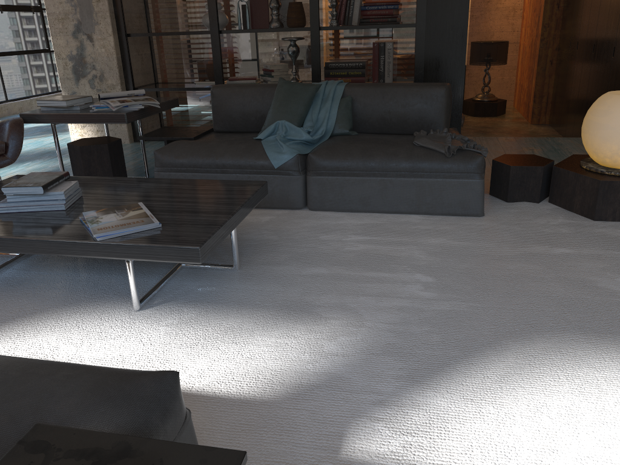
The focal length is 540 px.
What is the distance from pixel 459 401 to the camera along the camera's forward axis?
5.23 ft

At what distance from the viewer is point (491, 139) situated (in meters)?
5.06

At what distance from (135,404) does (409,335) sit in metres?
1.11

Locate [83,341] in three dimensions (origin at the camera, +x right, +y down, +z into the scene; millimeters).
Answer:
(-828, 398, 1966)

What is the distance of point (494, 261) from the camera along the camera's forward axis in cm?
251

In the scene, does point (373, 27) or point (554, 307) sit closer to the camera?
point (554, 307)

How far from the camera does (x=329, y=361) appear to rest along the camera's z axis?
1.80 meters

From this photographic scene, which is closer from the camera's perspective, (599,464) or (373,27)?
(599,464)

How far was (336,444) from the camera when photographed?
1448 millimetres

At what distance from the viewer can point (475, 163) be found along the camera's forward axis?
2.99 metres

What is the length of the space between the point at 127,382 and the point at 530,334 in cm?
141

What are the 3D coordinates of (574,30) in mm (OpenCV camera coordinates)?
(3384, -2585, 6874)

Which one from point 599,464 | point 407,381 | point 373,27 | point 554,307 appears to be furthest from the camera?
point 373,27

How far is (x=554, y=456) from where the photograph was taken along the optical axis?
1.38 m

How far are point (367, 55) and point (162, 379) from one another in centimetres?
476

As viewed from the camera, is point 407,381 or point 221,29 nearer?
point 407,381

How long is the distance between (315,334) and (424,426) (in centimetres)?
58

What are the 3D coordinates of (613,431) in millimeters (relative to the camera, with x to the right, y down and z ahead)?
(825, 540, 1458)

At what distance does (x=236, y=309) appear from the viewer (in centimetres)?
216

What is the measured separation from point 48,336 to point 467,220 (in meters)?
2.18

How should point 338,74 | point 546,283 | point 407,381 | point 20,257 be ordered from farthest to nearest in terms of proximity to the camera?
point 338,74
point 20,257
point 546,283
point 407,381

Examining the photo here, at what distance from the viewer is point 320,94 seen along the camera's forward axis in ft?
11.7

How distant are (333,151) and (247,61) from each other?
2884 mm
